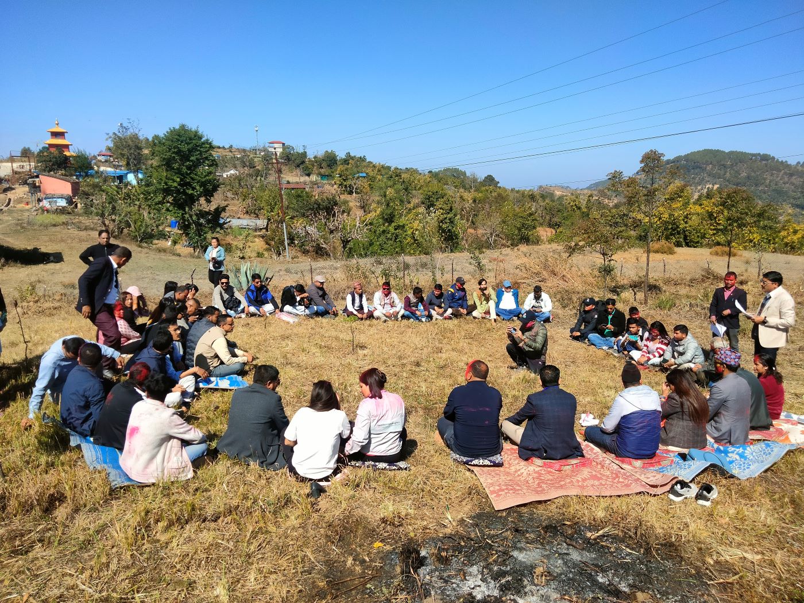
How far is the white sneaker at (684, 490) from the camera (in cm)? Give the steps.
Opposite edges: (668, 491), (697, 491)
Actual size across the line of sight: about 26.0 cm
Size in the image = 697 - 668 = 29 px
Focal length: about 480 px
Depth = focal length * actual size / size in the image = 480 * 26.0 / 29 = 430.3 cm
